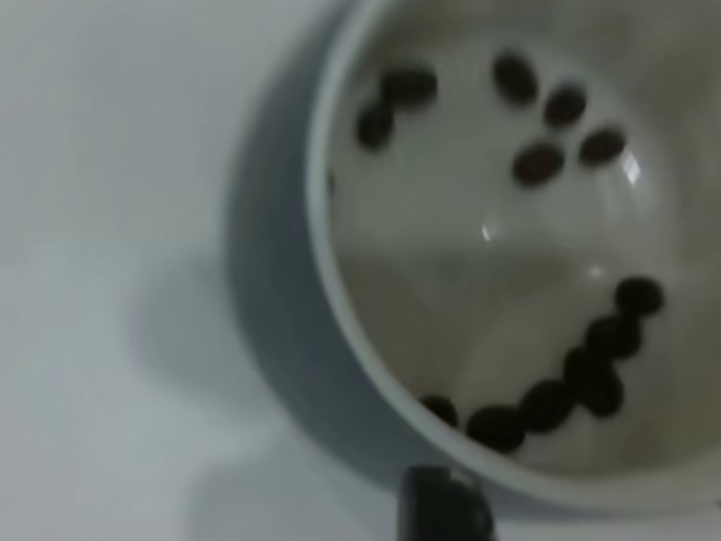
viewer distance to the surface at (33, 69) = 235 millimeters
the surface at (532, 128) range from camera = 251 millimeters
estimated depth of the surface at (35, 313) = 235 millimeters
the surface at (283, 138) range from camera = 245 millimeters
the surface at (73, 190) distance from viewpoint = 236 millimeters
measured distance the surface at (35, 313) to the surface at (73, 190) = 25 millimeters
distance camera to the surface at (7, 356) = 235 millimeters
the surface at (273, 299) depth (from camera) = 243 millimeters
